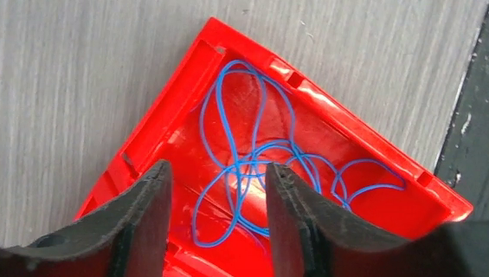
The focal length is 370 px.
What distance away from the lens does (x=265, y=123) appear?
0.269 meters

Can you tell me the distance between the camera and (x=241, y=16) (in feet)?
0.832

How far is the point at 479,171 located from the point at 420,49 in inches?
4.19

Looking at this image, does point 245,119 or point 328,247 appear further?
point 245,119

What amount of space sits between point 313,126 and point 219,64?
8.9 cm

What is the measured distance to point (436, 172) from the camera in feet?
0.952

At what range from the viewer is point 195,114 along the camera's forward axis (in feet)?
0.859

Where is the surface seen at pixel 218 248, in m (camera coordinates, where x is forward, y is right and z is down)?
(0.283, -0.020, 0.083)

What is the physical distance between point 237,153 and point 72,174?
123 mm

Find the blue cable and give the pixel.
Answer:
(253, 158)

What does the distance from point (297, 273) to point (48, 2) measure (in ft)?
0.806

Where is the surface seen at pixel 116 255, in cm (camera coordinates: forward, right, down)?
(6.9, -2.4, 2.2)

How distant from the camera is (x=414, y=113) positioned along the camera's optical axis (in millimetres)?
278

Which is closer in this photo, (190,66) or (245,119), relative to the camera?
(190,66)

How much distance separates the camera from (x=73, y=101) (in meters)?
0.260

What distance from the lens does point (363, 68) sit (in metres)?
0.267

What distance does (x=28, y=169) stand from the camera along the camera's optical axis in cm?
27.0
